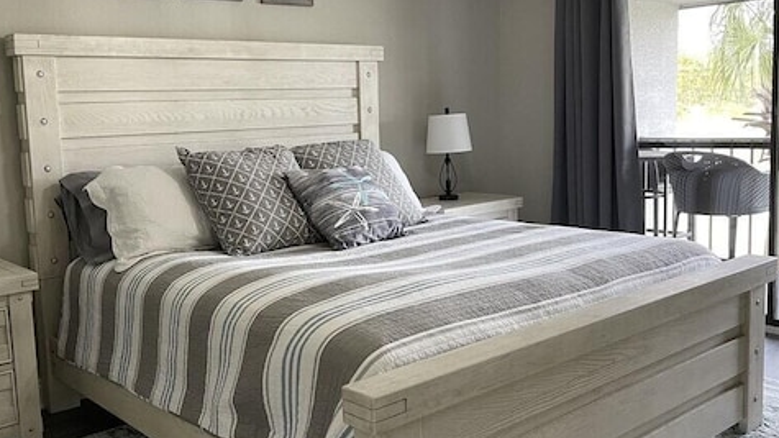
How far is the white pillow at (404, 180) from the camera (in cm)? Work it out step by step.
Edges: (388, 152), (420, 210)
Real size ≈ 31.6 cm
Size in pixels = sqrt((420 - 388)^2 + (210 - 152)^2) = 66 px
Focal length ≈ 780 px
Distance = focal length * real size / size in pixels = 780 * 31.6 / 66 = 373.5 cm
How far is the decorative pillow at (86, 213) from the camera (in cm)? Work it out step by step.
Edges: (75, 172), (93, 265)
Real size ≈ 38.1 cm
Size in pixels = sqrt((93 - 75)^2 + (265 - 172)^2) = 95 px
Distance = focal length * real size / size in pixels = 780 * 38.1 / 95 = 312.8 cm
